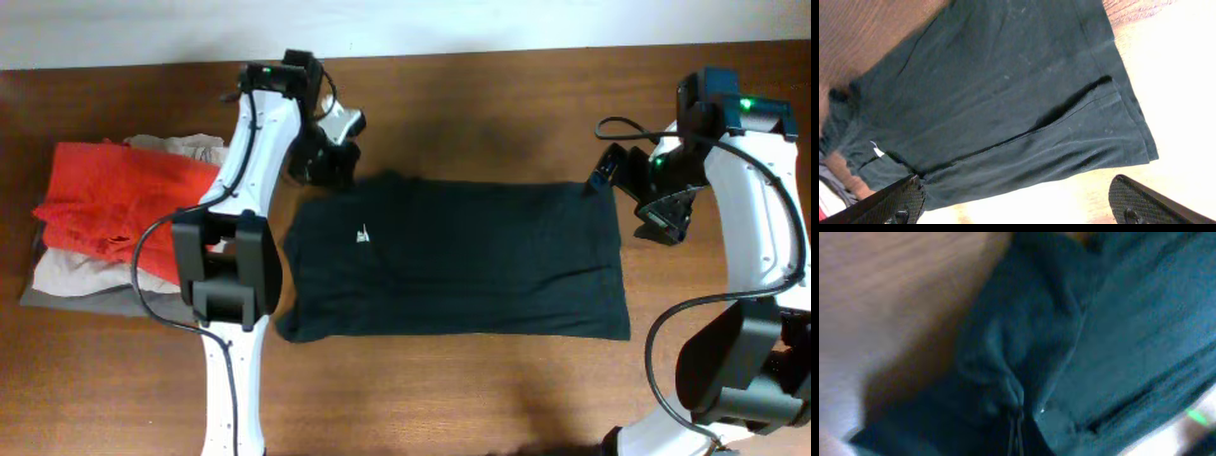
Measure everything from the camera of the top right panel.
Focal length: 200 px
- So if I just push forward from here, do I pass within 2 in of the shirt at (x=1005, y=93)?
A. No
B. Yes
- B
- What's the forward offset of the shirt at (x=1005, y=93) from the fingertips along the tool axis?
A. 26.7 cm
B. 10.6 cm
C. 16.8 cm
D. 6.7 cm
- C
